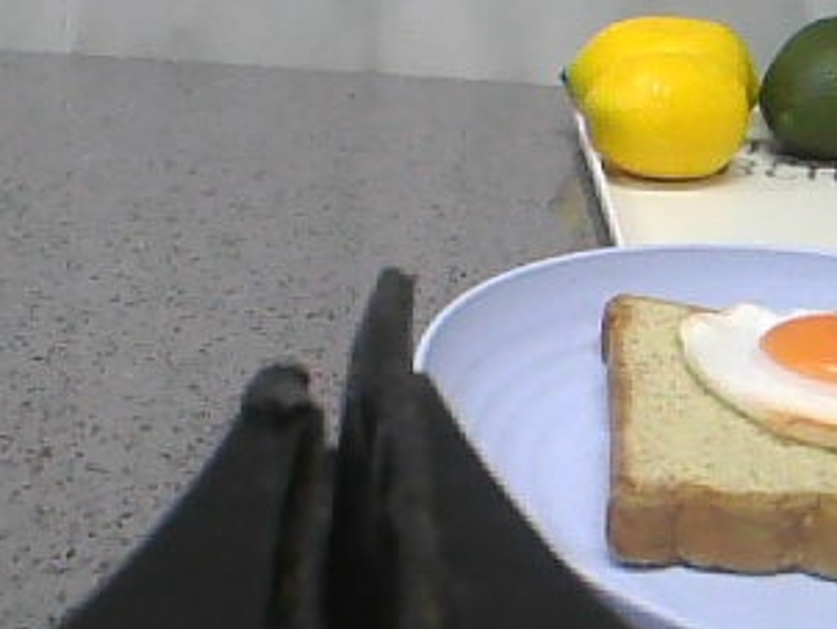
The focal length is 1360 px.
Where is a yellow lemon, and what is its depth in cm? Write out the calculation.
Position in the image: (666, 114)
Edge pixels: (583, 116), (746, 116)
Size in pixels = 746 - 583 = 163 px
True size ≈ 7.0 cm
Depth = focal length * true size / size in pixels = 1360 * 7.0 / 163 = 58.4 cm
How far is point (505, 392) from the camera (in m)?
0.367
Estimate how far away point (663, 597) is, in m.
0.293
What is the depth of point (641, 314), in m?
0.391
